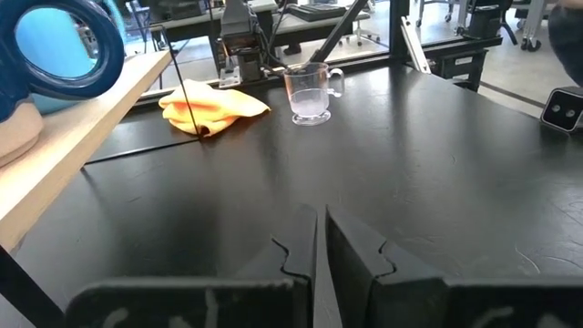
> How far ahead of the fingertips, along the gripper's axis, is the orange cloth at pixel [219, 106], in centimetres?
42.5
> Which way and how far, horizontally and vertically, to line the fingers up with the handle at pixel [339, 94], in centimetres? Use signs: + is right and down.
(+6.2, -0.3)
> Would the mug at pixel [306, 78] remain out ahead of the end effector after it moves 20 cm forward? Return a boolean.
True
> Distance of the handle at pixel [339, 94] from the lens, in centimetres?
47.9
